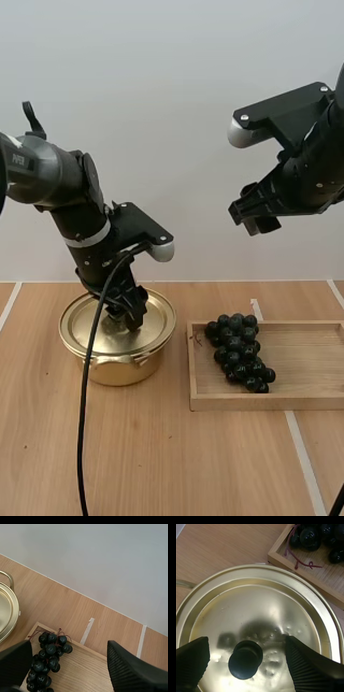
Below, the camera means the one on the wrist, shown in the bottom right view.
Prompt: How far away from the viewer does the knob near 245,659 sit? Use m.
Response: Around 0.10 m.

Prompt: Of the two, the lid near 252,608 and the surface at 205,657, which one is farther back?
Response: The lid near 252,608.

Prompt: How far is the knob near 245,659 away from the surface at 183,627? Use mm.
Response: They're about 78 mm apart.

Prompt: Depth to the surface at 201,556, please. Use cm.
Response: The depth is 22 cm.

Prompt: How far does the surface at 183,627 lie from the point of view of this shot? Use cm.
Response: I'd say 14 cm.

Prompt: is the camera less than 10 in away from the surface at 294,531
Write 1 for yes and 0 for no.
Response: 1

